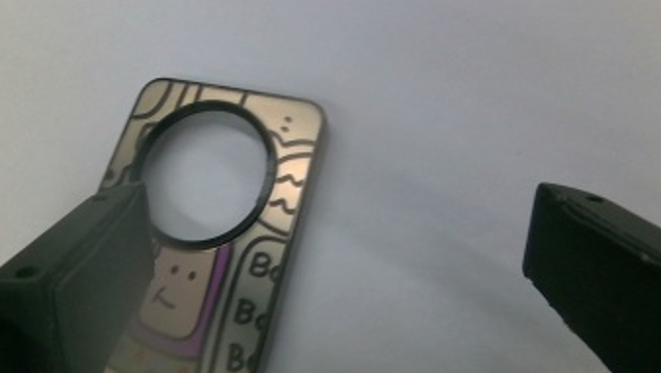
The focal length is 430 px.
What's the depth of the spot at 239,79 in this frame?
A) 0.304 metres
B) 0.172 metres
B) 0.172 metres
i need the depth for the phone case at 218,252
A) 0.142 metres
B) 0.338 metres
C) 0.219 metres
A) 0.142 metres
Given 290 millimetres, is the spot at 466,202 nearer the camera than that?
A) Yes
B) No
A) Yes
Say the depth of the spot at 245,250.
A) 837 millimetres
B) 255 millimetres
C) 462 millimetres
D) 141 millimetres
D) 141 millimetres
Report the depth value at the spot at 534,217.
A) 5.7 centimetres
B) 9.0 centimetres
B) 9.0 centimetres
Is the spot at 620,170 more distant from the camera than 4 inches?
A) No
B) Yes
B) Yes
